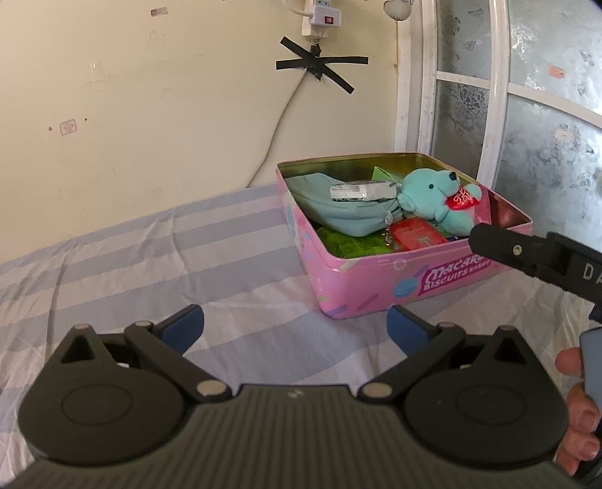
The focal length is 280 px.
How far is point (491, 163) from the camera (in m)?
0.42
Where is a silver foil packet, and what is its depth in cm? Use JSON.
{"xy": [361, 190], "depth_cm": 28.5}
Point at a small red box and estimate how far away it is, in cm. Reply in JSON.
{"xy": [413, 233], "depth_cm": 27.9}
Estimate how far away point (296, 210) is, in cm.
29.8
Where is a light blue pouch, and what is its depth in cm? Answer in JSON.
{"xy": [339, 214], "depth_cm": 29.3}
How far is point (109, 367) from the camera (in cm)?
6.1
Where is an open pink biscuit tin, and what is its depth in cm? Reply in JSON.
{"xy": [376, 285], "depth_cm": 22.5}
